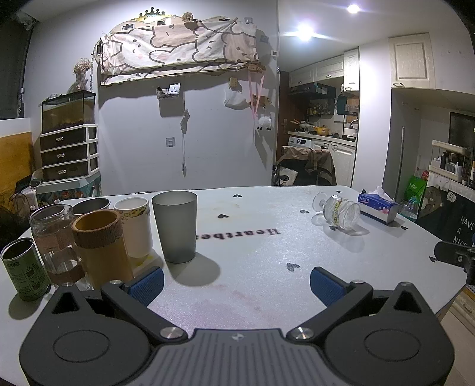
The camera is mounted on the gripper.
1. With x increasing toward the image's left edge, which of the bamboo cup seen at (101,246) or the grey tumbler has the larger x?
the bamboo cup
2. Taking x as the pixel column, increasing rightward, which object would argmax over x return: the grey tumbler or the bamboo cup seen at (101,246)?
the grey tumbler
